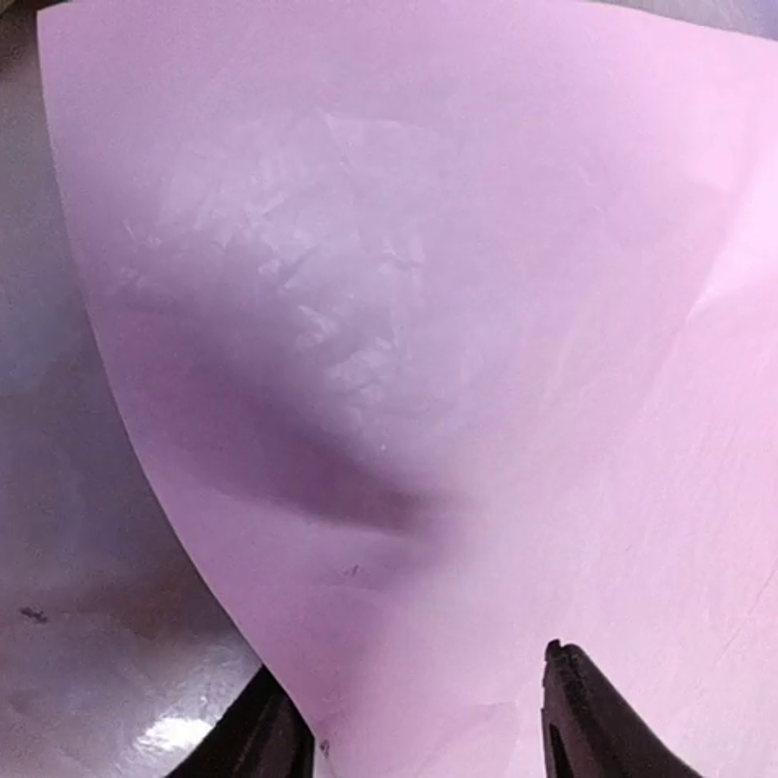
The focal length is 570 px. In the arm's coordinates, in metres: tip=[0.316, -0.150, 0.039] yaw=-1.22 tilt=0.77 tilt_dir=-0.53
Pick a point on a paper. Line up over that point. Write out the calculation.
Paper: pixel (512, 316)
Where the gripper would land: (361, 634)
Gap right in the picture ≈ 0.036 m
Gap up in the picture ≈ 0.068 m
Picture right, in the arm's axes = (cos(yaw), sin(yaw)) = (cos(-1.22), sin(-1.22)) = (0.344, -0.939)
Picture up, in the arm's axes = (-sin(yaw), cos(yaw)) = (0.939, 0.344)
Move = gap right · picture right + gap up · picture up = 0.036 · (0.344, -0.939) + 0.068 · (0.939, 0.344) = (0.076, -0.010) m
Target = tip + move = (0.316, -0.150) + (0.076, -0.010) = (0.392, -0.160) m
Length of the move = √(0.076² + (-0.010)²) = 0.077 m
Lined up to begin with (within 0.02 m)? 0.077 ≥ 0.02, so no
